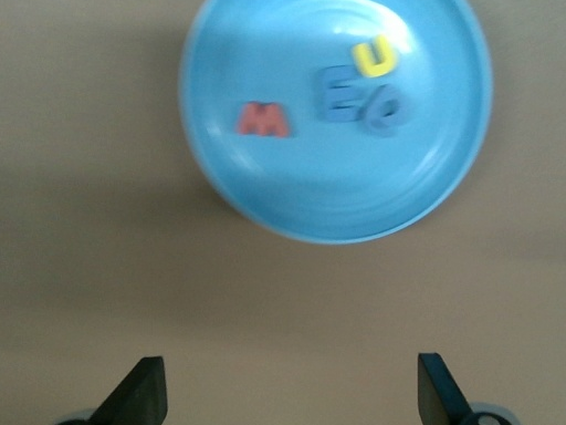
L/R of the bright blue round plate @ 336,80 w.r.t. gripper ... right
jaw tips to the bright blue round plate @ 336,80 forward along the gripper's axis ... 0.14 meters
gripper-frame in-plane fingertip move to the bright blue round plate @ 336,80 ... 0.02 meters right, 0.13 meters up
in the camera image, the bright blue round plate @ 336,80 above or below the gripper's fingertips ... above
